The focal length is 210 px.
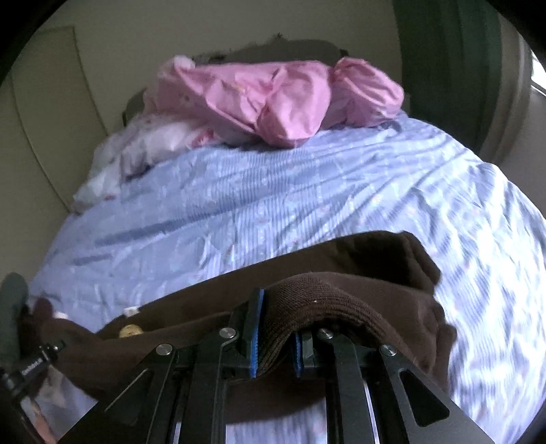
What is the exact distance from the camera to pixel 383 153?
0.398m

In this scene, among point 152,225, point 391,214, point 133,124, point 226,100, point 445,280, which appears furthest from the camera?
point 133,124

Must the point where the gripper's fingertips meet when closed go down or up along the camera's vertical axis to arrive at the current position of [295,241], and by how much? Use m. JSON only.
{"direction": "up", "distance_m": 0.027}

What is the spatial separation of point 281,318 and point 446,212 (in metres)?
0.376

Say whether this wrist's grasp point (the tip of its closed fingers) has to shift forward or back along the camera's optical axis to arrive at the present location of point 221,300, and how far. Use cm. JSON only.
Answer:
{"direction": "forward", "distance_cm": 10.6}

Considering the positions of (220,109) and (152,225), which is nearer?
(152,225)

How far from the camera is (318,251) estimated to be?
0.856 feet

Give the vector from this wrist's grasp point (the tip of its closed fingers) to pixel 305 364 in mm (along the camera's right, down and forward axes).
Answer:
(10, 9, -66)

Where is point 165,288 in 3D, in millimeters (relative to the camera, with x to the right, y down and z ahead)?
(-174, 85, 297)

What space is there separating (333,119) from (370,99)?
142 mm

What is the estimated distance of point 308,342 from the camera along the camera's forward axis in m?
0.074

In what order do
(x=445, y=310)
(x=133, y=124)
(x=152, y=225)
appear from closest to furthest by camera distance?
(x=445, y=310) < (x=152, y=225) < (x=133, y=124)

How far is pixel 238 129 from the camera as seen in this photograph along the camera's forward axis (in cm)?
50.1

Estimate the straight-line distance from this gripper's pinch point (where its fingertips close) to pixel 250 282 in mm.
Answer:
125

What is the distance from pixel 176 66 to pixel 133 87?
1.498 m

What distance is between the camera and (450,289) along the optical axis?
20.8cm

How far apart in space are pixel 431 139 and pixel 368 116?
210 mm

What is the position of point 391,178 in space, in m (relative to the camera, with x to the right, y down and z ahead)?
(0.231, -0.113, 0.363)

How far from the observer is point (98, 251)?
389 mm

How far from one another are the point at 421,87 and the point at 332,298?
192.6 cm

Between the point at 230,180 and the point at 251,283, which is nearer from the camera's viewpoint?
the point at 251,283

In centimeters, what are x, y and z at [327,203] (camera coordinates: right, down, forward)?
(9.1, -5.6, 35.1)

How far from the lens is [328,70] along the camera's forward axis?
20.33 inches

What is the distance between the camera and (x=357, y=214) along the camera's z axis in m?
0.324

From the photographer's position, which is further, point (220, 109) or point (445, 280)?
point (220, 109)

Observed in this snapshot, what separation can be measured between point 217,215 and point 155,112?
0.505 m

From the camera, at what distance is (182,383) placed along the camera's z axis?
0.183 feet
